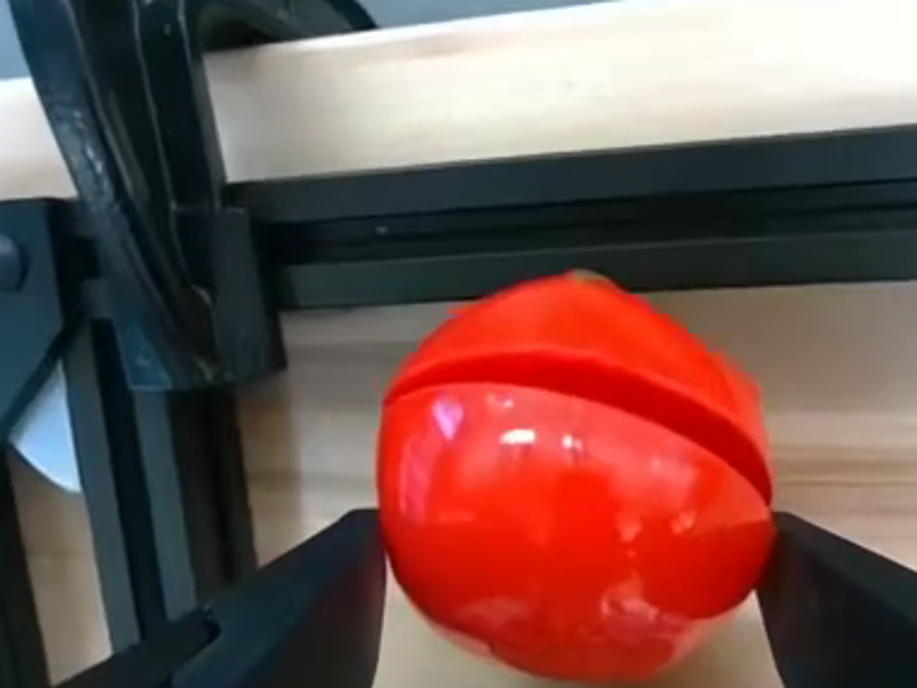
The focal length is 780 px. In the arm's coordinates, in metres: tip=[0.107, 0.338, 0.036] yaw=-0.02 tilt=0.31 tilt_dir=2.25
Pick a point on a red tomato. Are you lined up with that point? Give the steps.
Red tomato: at (573, 471)
Going straight down, the gripper lands at: (573, 545)
Gap right in the image ~ 0.002 m
Gap up in the image ~ 0.014 m
Image right, in the arm's axes = (cos(yaw), sin(yaw)) = (cos(-0.02), sin(-0.02)) = (1.000, -0.020)
Image up, in the arm's axes = (-sin(yaw), cos(yaw)) = (0.020, 1.000)
Move = gap right * image right + gap up * image up = 0.002 * (1.000, -0.020) + 0.014 * (0.020, 1.000) = (0.002, 0.014) m
New position = tip + move = (0.107, 0.338) + (0.002, 0.014) = (0.109, 0.352) m
Length of the move = sqrt(0.002**2 + 0.014**2) = 0.014 m
Lined up (within 0.02 m)? 0.014 < 0.02, so yes
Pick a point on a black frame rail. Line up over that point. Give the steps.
Black frame rail: at (691, 196)
Going straight down, the gripper lands at: (573, 545)
Gap right in the image ~ 0.015 m
Gap up in the image ~ 0.048 m
Image right, in the arm's axes = (cos(yaw), sin(yaw)) = (cos(-0.02), sin(-0.02)) = (1.000, -0.020)
Image up, in the arm's axes = (-sin(yaw), cos(yaw)) = (0.020, 1.000)
Move = gap right * image right + gap up * image up = 0.015 * (1.000, -0.020) + 0.048 * (0.020, 1.000) = (0.016, 0.048) m
New position = tip + move = (0.107, 0.338) + (0.016, 0.048) = (0.123, 0.386) m
Length of the move = sqrt(0.016**2 + 0.048**2) = 0.051 m
Lined up to begin with (within 0.02 m)? 0.051 >= 0.02, so no
